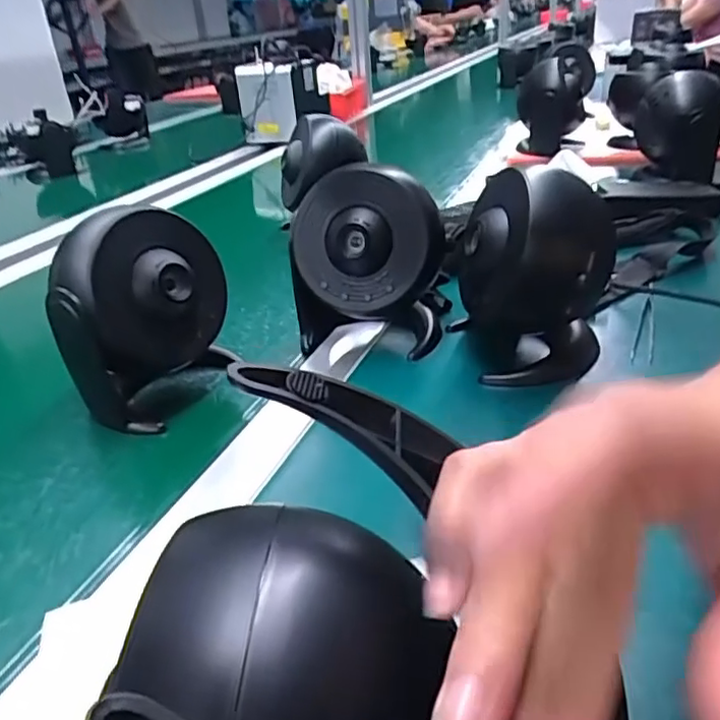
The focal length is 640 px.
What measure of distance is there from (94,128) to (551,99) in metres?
1.00

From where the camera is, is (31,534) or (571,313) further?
(571,313)

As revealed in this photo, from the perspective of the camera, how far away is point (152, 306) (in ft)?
1.38

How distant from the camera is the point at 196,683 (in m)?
0.15

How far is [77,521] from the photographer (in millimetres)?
359

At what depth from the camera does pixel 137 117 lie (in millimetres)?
1481

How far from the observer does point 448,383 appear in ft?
1.50

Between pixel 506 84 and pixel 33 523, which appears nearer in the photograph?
pixel 33 523

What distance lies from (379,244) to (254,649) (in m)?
0.34

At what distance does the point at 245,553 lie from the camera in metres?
0.17

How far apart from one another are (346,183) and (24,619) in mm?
332

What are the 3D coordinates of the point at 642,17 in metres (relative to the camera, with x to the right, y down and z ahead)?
(1.042, -1.263, 2.357)

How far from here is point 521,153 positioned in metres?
1.03

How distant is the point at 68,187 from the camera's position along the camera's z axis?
124.9cm

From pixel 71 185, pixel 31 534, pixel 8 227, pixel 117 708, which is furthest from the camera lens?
pixel 8 227

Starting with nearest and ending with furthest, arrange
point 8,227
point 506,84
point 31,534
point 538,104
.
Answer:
point 31,534 → point 538,104 → point 8,227 → point 506,84

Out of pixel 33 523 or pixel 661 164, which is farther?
pixel 661 164

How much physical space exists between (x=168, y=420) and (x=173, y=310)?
7.7cm

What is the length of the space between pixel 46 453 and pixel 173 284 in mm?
139

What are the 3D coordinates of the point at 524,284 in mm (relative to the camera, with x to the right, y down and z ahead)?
(106, -49, 411)

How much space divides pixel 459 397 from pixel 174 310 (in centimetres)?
20.3

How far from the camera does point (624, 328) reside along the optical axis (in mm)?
512

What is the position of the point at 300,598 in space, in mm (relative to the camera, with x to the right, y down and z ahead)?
(-15, 60, 160)
